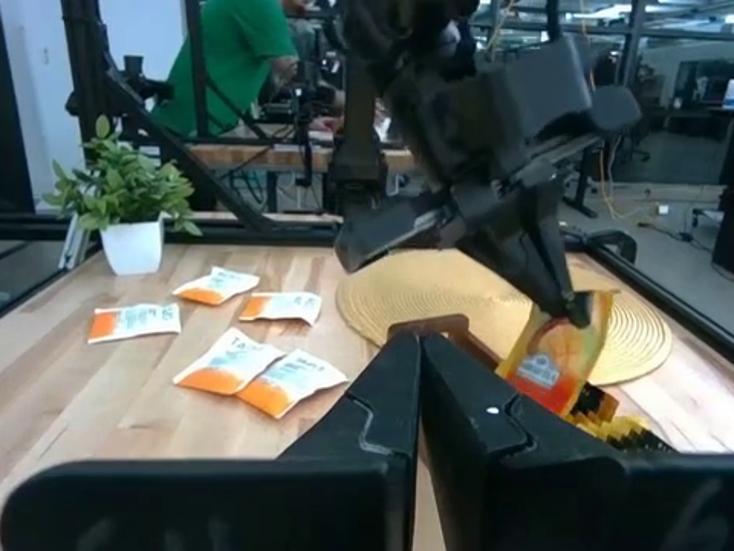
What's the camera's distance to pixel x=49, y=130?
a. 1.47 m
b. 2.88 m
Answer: b
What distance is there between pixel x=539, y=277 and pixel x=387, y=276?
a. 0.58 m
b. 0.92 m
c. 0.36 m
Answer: c
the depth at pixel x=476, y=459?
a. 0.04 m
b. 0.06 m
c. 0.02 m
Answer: b
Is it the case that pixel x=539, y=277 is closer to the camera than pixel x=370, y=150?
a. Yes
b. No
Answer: a
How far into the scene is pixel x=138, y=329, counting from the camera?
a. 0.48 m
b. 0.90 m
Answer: a
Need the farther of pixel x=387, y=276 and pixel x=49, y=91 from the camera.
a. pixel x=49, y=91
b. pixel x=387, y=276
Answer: a
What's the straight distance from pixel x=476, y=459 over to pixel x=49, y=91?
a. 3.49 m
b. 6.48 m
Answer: a
